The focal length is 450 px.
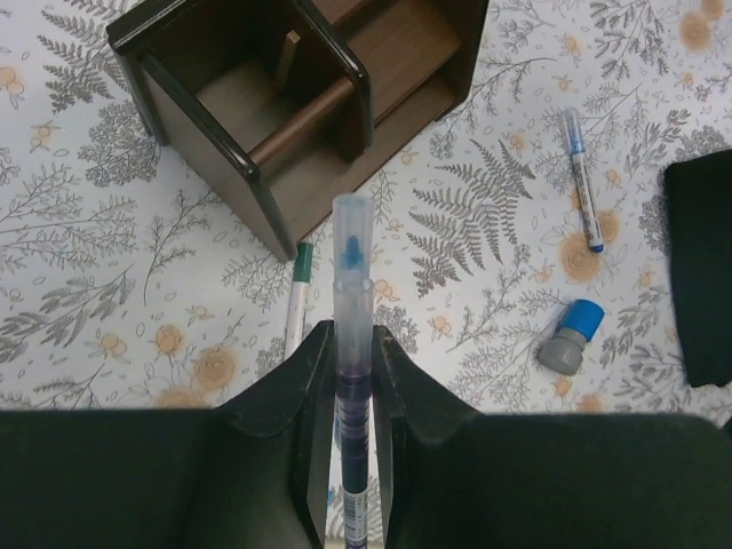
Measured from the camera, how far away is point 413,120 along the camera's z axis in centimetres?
32.9

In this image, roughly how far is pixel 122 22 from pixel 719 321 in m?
0.547

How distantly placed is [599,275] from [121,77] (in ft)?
1.423

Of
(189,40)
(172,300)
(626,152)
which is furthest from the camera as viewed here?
(626,152)

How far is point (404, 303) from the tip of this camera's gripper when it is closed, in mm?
222

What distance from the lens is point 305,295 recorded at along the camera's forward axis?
346 millimetres

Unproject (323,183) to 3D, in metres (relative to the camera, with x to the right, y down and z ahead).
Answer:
(-0.023, -0.065, 0.309)

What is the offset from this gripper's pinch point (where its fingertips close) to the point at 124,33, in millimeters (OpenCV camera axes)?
(-98, -123, 40)

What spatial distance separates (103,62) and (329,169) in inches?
7.14

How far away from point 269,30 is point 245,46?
0.029 metres

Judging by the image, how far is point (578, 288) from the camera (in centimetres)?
41.2

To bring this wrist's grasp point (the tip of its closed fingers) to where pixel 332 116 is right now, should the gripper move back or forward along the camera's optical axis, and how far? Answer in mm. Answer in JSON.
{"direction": "forward", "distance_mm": 110}

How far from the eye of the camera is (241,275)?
336 mm

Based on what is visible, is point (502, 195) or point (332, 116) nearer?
point (332, 116)

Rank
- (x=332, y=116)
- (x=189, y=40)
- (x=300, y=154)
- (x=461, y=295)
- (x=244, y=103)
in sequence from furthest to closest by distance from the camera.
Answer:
1. (x=461, y=295)
2. (x=300, y=154)
3. (x=244, y=103)
4. (x=332, y=116)
5. (x=189, y=40)

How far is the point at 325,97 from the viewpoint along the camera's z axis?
227mm

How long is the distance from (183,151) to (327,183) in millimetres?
98

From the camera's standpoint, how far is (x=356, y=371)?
0.431 feet

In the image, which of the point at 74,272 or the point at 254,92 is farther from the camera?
the point at 74,272

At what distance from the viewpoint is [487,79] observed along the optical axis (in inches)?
15.59

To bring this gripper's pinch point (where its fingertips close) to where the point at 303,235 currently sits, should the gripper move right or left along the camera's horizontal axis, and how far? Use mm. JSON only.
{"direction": "left", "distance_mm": 35}

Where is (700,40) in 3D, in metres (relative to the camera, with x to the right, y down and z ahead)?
(0.357, -0.247, 0.461)

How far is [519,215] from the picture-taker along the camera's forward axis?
0.399 m

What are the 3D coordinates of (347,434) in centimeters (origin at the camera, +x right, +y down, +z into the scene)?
(-0.3, 4.9, 14.2)

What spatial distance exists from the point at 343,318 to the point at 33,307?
0.278 metres

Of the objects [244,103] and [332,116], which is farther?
[244,103]

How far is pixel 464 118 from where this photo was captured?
389mm
